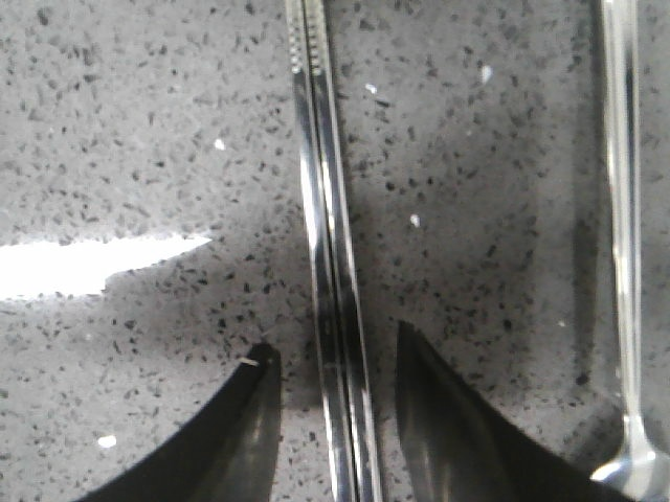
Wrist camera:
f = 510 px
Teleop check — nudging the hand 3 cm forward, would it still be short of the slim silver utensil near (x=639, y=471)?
No.
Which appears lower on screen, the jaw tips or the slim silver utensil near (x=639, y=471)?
In the frame, the slim silver utensil near (x=639, y=471) appears lower than the jaw tips.
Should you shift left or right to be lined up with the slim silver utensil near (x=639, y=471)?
Right, judging by the image.
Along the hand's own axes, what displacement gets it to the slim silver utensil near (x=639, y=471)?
Shift 8.2 cm right, 4.1 cm down and 1.5 cm forward.
